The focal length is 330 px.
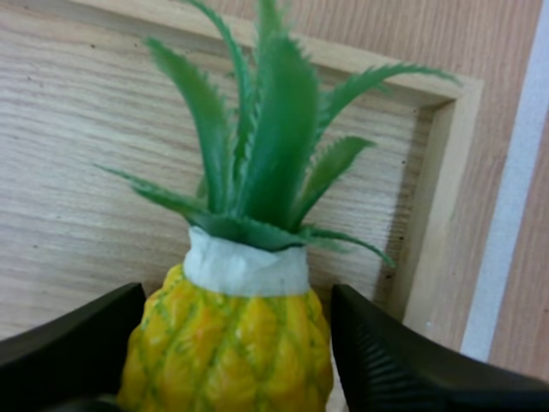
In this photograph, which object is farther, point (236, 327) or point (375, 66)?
point (375, 66)

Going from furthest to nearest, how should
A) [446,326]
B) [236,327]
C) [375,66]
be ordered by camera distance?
1. [446,326]
2. [375,66]
3. [236,327]

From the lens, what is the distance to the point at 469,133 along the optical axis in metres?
0.107

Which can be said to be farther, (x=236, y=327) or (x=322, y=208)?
(x=322, y=208)

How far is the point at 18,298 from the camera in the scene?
0.123 meters

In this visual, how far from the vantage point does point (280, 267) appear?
0.084 m

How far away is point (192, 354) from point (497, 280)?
0.407 ft

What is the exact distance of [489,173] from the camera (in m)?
0.132

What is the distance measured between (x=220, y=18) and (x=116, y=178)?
0.067 m

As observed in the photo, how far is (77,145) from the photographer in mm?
121

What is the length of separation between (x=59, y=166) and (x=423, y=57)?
14.5 centimetres

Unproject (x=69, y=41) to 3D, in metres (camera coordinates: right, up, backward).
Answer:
(-0.076, 0.061, -0.120)

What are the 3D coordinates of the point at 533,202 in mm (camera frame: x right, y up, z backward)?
(104, 3, -133)

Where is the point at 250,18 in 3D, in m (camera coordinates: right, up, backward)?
(-0.010, 0.075, -0.129)

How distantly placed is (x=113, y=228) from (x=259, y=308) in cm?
7.3

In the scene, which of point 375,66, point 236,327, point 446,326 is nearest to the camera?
point 236,327

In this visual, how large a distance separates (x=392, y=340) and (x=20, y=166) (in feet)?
0.451

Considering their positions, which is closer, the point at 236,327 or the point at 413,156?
the point at 236,327

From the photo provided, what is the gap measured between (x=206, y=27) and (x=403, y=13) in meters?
0.079

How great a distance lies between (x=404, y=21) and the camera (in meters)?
0.130

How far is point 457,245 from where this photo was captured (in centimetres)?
13.3

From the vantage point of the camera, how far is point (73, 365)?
77mm

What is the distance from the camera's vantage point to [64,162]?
0.399ft
